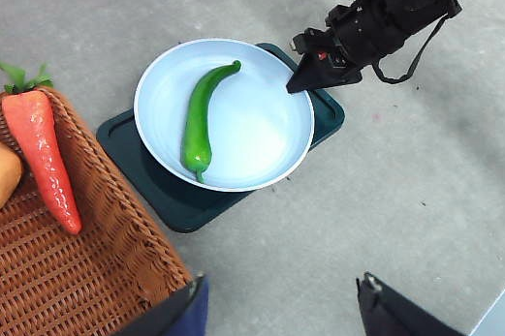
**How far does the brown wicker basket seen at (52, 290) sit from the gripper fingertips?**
33.8 cm

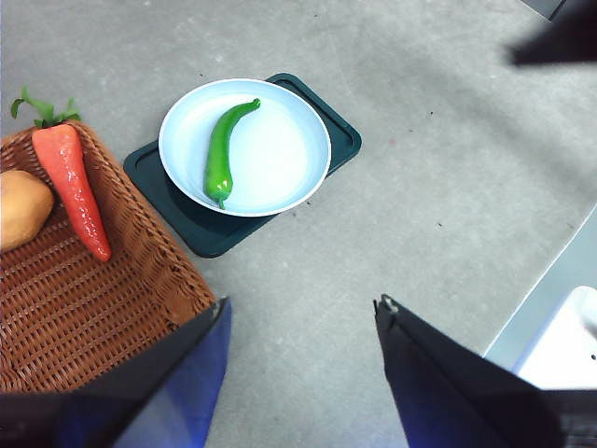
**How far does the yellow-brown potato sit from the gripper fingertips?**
36.7 cm

